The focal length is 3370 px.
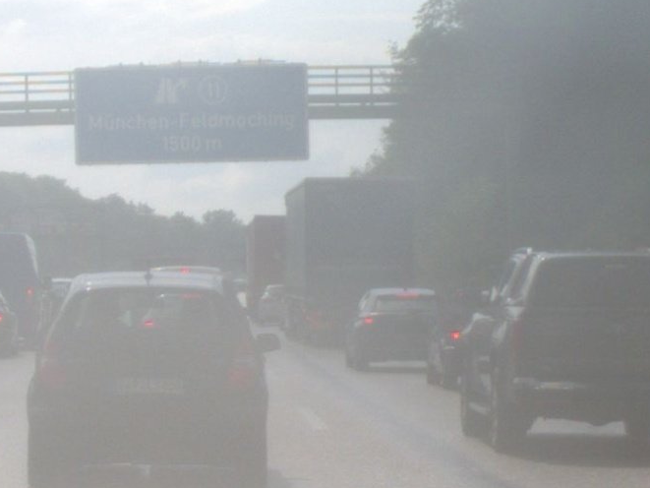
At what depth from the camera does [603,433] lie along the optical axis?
2864 cm

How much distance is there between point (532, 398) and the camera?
2870cm

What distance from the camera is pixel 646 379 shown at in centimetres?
2864

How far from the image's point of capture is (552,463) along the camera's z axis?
28.7 m

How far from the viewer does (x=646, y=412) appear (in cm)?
2880

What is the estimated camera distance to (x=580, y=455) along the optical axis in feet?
95.1
